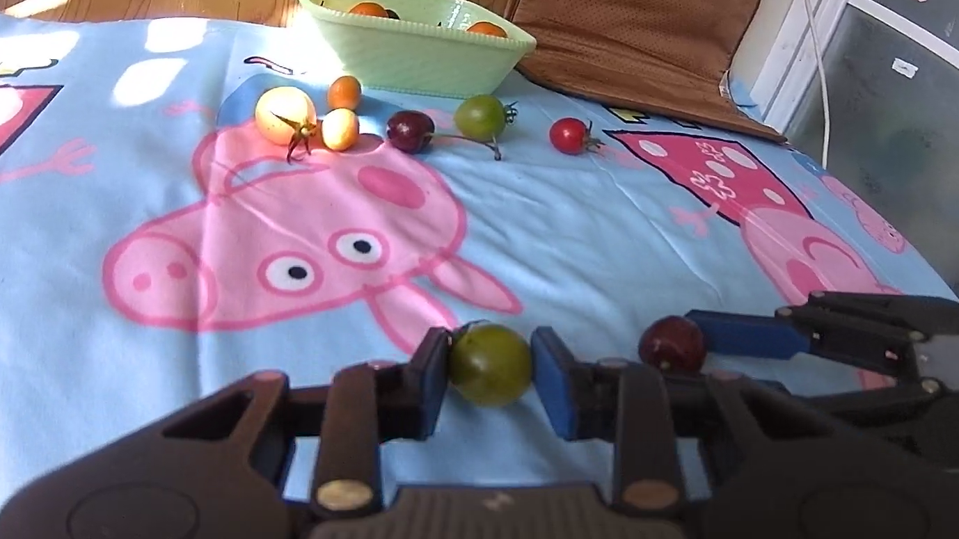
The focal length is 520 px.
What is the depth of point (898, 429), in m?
0.112
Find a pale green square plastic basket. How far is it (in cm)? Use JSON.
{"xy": [424, 51], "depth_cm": 33.3}
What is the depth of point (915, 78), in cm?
54.2
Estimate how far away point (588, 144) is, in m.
0.355
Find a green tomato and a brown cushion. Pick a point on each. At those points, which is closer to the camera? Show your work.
Green tomato: pixel (490, 358), depth ≈ 14.7 cm
Brown cushion: pixel (637, 3), depth ≈ 57.8 cm
Depths: 14.7 < 57.8
Closer: green tomato
